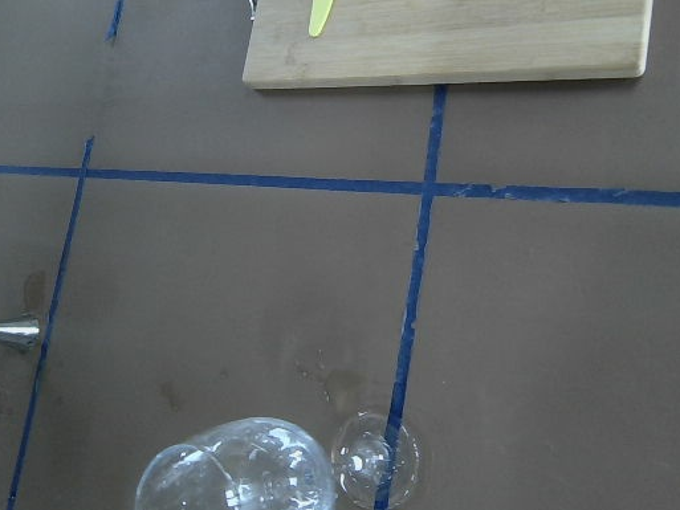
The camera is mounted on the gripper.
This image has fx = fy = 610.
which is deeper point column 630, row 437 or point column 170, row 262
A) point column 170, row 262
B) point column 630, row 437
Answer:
A
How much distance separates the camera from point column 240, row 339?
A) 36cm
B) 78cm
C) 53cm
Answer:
C
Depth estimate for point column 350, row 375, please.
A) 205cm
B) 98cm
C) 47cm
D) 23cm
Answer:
C
